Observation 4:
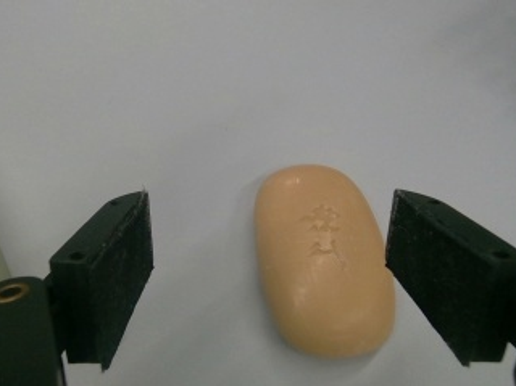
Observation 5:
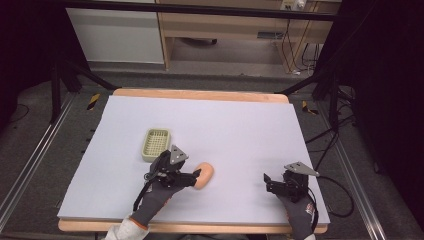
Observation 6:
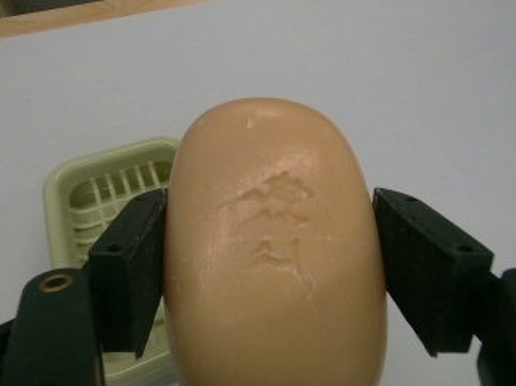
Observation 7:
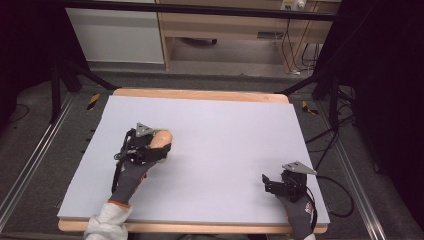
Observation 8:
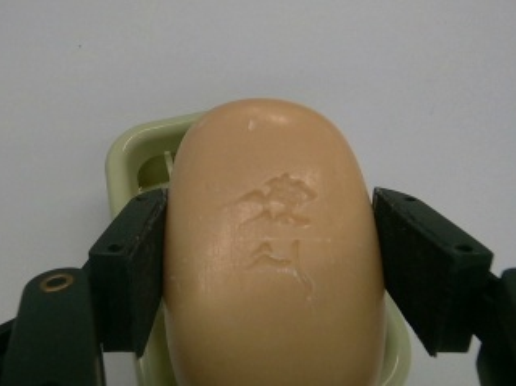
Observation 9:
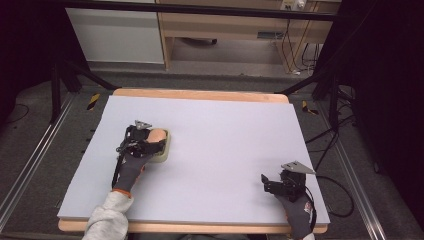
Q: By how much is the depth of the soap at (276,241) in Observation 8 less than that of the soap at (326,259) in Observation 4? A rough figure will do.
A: 7 centimeters
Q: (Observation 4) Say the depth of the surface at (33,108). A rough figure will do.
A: Roughly 22 centimeters
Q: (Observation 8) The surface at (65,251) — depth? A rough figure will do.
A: Roughly 15 centimeters
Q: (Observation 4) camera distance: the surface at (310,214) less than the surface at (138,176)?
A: Yes
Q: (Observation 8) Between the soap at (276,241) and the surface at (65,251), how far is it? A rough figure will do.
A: Roughly 11 centimeters
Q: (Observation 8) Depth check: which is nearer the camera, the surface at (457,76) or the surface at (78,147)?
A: The surface at (78,147)
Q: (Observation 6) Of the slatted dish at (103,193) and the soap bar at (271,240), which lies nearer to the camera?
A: The soap bar
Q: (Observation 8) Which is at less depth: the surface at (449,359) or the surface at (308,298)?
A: The surface at (308,298)
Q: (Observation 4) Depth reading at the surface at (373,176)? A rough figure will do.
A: Roughly 20 centimeters
